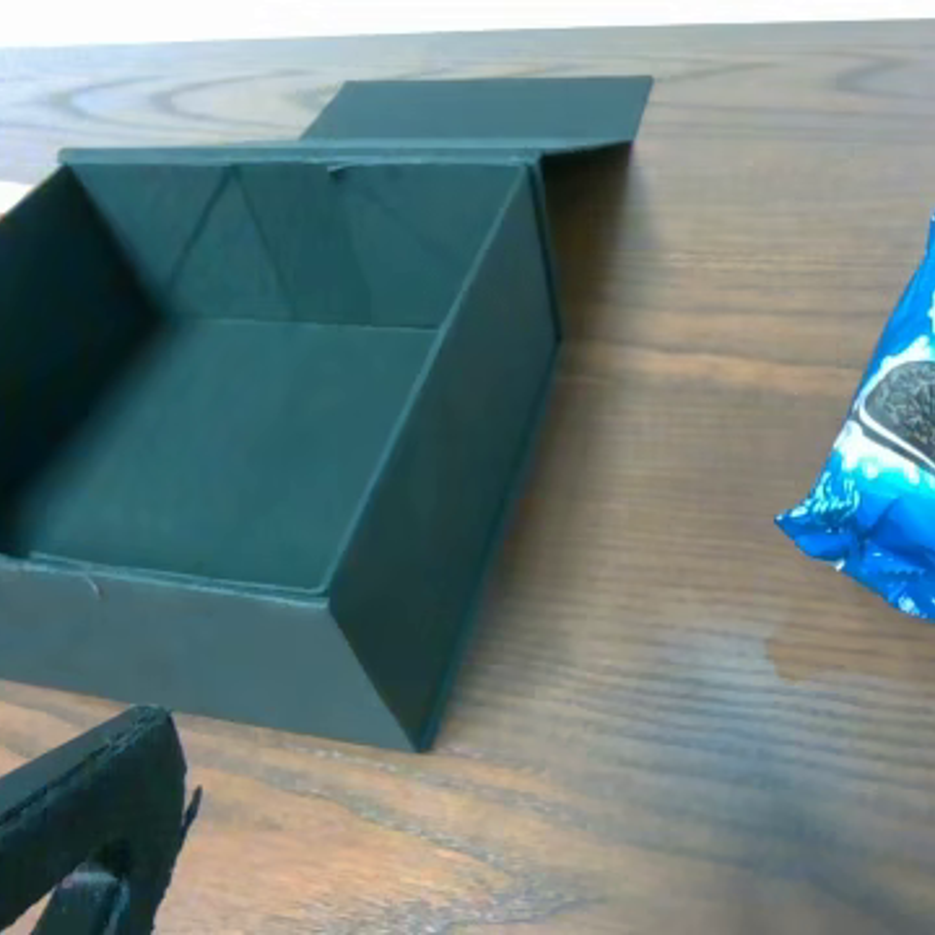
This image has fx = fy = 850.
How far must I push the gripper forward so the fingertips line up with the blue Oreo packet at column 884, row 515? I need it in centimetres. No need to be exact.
13 centimetres or so.
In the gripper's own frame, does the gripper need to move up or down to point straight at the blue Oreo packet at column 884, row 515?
You'd move down.
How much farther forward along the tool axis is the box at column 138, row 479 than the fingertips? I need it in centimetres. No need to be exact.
About 21 centimetres, forward only.
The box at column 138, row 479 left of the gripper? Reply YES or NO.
YES.
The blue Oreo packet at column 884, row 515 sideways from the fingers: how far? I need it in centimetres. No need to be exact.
I'd say 8 centimetres to the right.
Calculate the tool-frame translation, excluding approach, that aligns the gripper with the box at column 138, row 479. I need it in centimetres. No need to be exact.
Move the gripper 17 centimetres to the left and 7 centimetres down.
